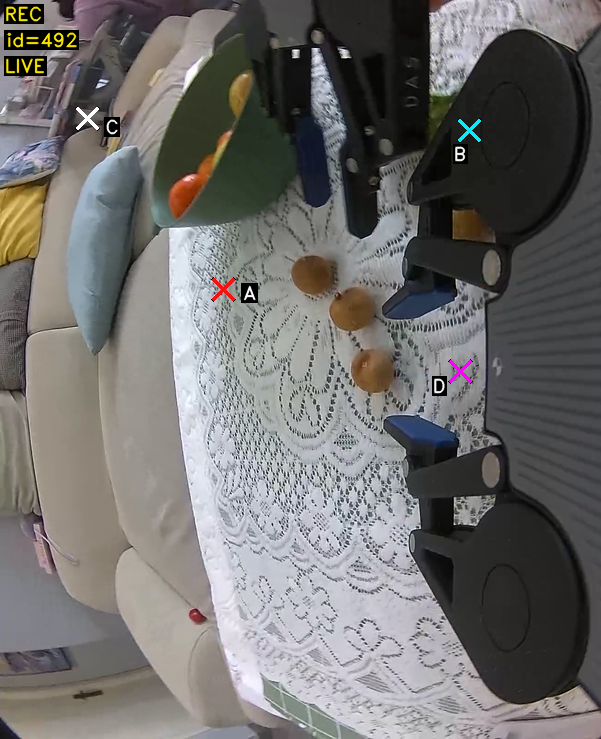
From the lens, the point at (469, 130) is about 5.7 cm away.
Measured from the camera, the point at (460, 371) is 16.9 cm away.
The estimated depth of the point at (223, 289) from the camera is 34.3 cm.
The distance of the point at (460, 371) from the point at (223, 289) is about 25.6 cm.
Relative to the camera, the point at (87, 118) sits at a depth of 106.3 cm.
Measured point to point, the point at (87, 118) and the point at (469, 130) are 188.2 cm apart.
